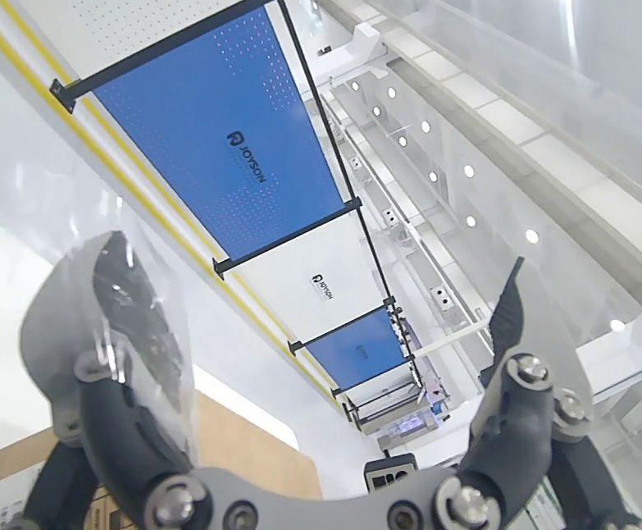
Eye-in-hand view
Q: Give the 3D distance separating pixel 290,175 and pixel 532,370. A rough figure will do.
A: 2.5 m
Q: Pixel 289,70 or pixel 532,370: which one is farther away from the camera?
A: Pixel 289,70
Q: What distance is pixel 290,175 from the camera at? A rough figure will do.
A: 2.5 m
Q: Which is the closer of the two, pixel 245,282 or pixel 514,0?
A: Pixel 245,282
Q: How far off is pixel 384,320 from whoever took this picture? A rough figure will do.
A: 3.9 m
Q: Estimate depth: pixel 416,11. A rough figure will do.
A: 6.5 m
